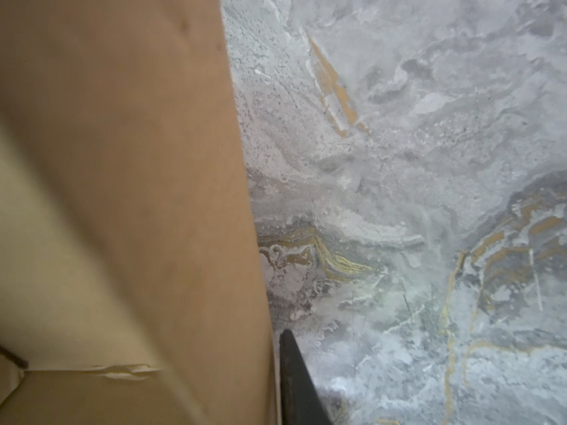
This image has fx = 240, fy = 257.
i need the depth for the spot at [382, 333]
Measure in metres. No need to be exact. about 0.12 m
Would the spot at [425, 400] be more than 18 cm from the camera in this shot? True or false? false
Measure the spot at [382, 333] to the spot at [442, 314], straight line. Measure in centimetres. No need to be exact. about 3 cm
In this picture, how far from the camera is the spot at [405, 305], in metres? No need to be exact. about 0.12 m
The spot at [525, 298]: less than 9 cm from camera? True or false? false
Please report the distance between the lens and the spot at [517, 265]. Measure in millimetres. about 117 mm
